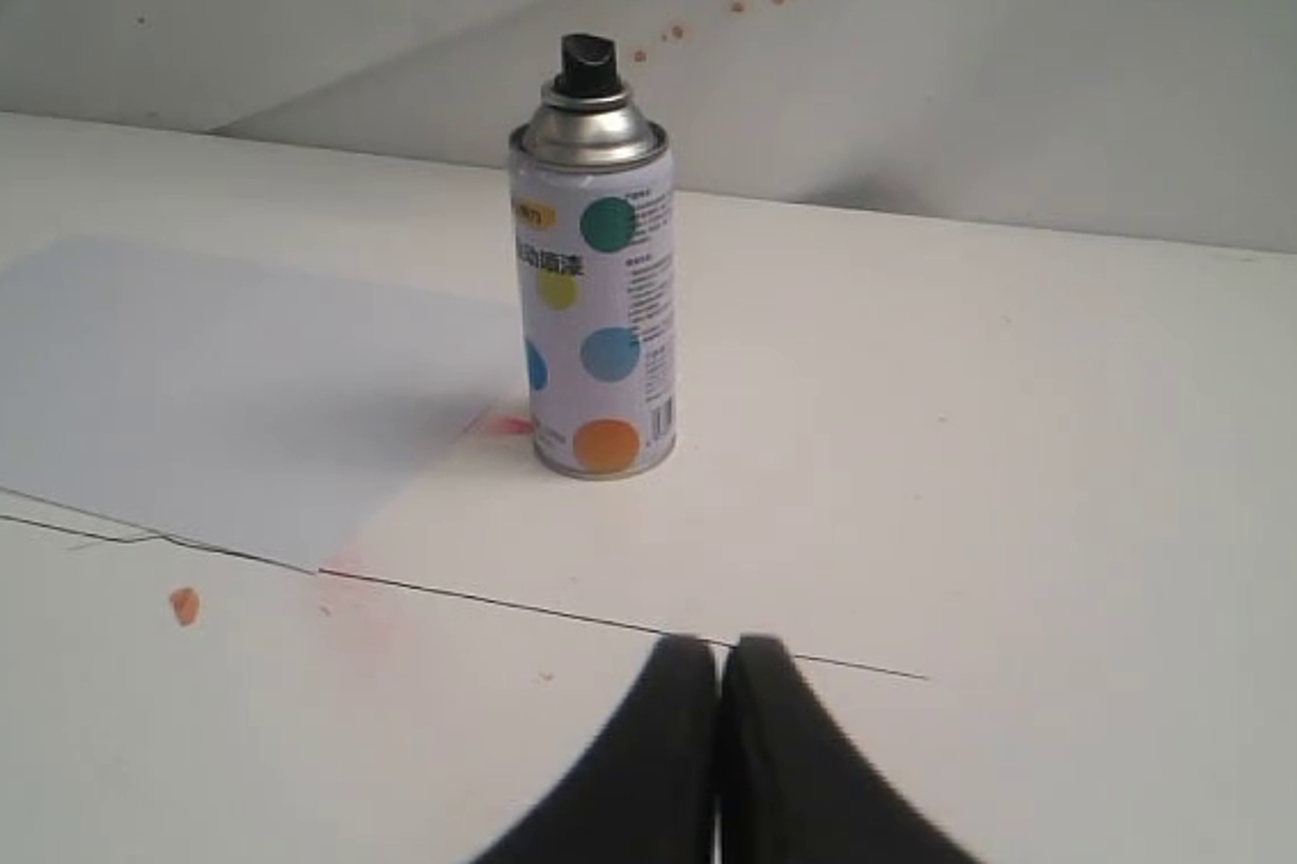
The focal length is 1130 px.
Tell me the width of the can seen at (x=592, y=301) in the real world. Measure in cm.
approx. 5.8 cm
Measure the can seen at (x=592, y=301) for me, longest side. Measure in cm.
approx. 16.8 cm
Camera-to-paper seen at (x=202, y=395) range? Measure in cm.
approx. 51.4 cm
